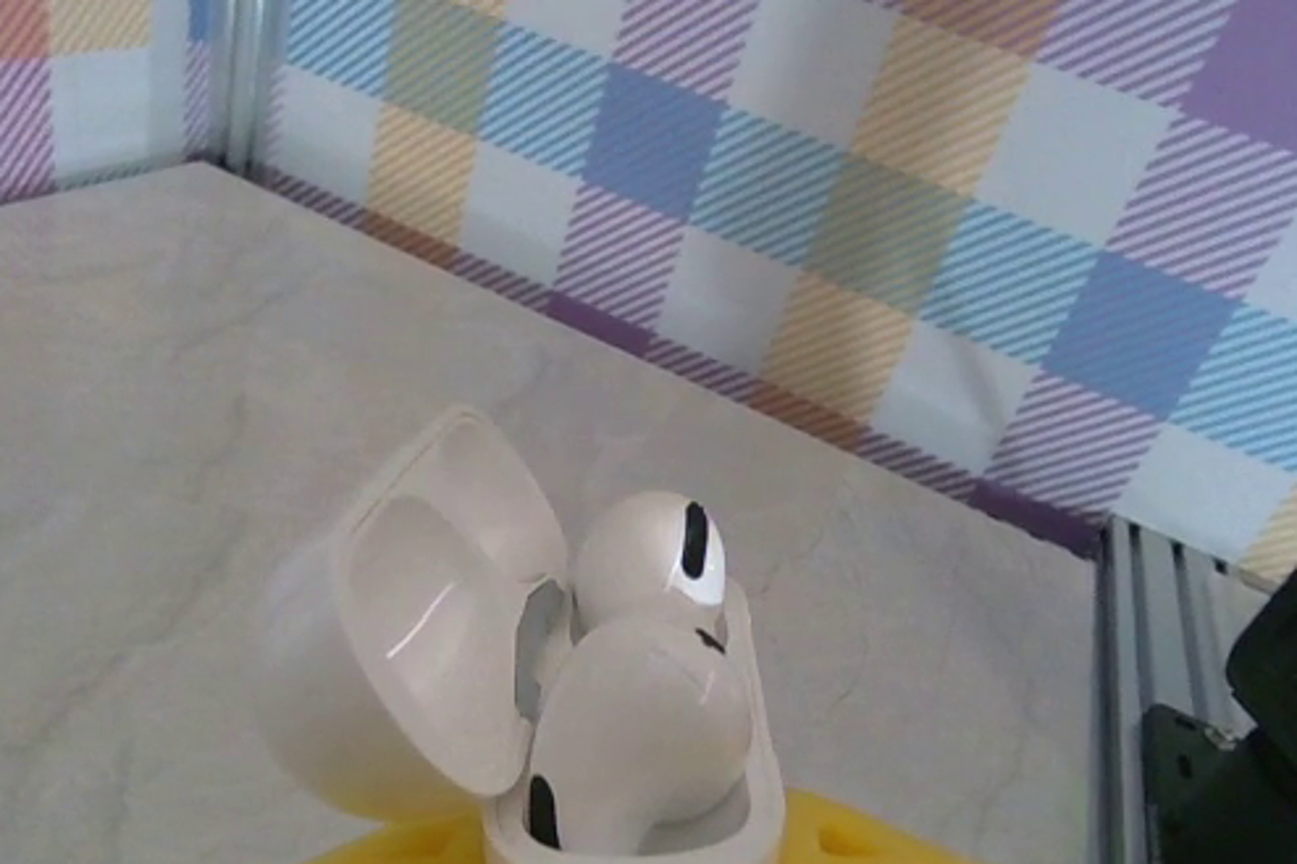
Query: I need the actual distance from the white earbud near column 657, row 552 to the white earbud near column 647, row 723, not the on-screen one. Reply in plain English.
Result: I'd say 1.5 centimeters.
